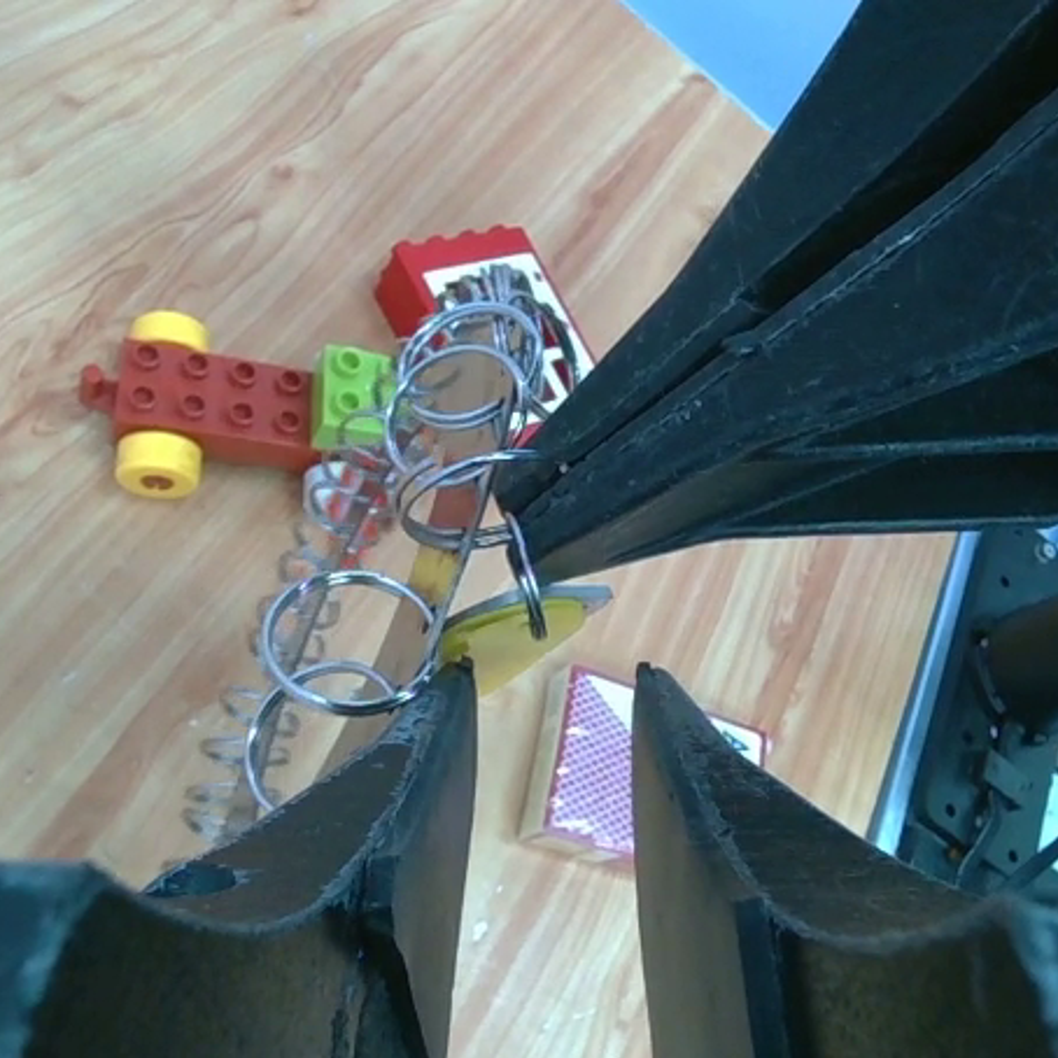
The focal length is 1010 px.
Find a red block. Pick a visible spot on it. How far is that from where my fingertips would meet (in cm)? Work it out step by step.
Where the fingertips would meet: at (553, 686), depth ≈ 14.9 cm
Red block: at (213, 397), depth ≈ 34.4 cm
Forward = object depth − fingertip depth = 34.4 − 14.9 = 19.5 cm
Right of the fingertips ≈ -11.9 cm
Down from the fingertips ≈ -7.6 cm
Total distance = √(forward² + right² + down²) = √(19.5² + (-11.9)² + (-7.6)²) = 24.1 cm
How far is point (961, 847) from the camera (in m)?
0.46
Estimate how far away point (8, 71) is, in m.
0.39
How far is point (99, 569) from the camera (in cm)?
33.4
